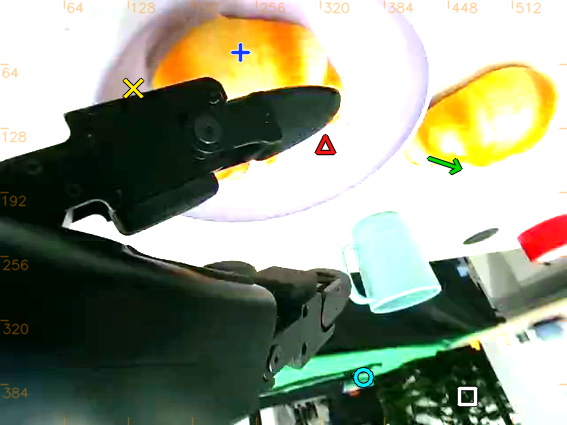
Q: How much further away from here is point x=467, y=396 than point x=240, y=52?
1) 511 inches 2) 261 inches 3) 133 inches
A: 3
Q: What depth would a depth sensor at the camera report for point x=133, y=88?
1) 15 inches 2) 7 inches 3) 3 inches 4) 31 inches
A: 2
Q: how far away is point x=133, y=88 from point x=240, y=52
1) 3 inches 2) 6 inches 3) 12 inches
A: 1
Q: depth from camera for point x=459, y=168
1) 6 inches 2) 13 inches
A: 2
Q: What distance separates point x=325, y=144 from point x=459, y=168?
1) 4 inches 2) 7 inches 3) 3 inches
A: 2
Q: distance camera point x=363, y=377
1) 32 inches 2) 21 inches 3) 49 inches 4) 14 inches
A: 3
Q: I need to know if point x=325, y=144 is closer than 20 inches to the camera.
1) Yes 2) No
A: 1
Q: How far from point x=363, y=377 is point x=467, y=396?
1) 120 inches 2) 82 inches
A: 1
